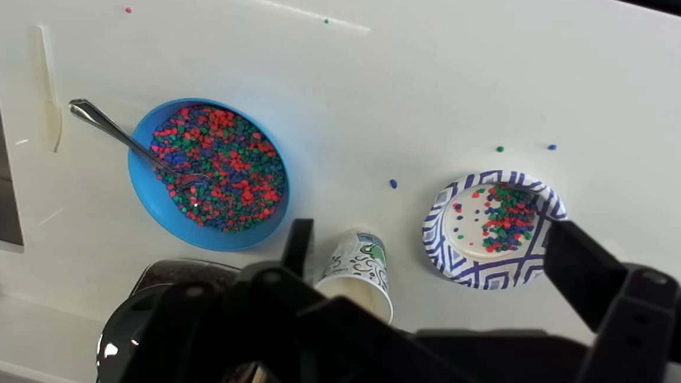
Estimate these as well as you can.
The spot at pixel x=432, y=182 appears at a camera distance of forty-nine centimetres.
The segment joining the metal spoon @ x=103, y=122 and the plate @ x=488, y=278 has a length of forty-four centimetres.
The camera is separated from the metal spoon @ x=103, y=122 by forty-two centimetres.
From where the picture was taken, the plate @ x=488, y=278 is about fifty centimetres away.
